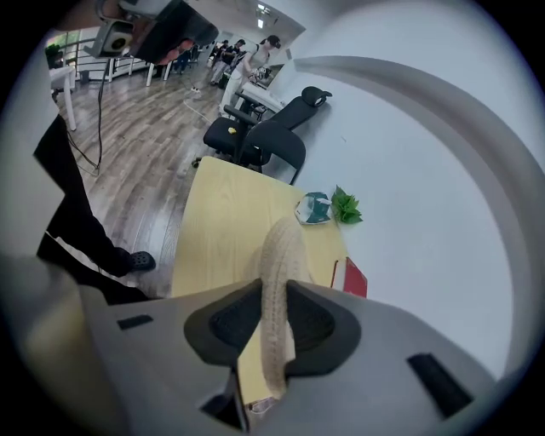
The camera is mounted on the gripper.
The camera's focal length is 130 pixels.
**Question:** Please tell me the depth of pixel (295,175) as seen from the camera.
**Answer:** 96.3 centimeters

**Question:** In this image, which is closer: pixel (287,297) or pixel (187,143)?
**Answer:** pixel (287,297)

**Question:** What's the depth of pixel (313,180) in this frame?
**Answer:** 81.5 centimeters

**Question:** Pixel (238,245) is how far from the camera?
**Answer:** 28.1 centimeters

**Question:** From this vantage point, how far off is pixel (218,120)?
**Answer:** 98.5 centimeters

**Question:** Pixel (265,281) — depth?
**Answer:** 10.8 centimeters

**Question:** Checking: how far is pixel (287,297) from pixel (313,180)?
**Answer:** 81.6 centimeters

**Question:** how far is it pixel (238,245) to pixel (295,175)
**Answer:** 82.2 centimeters

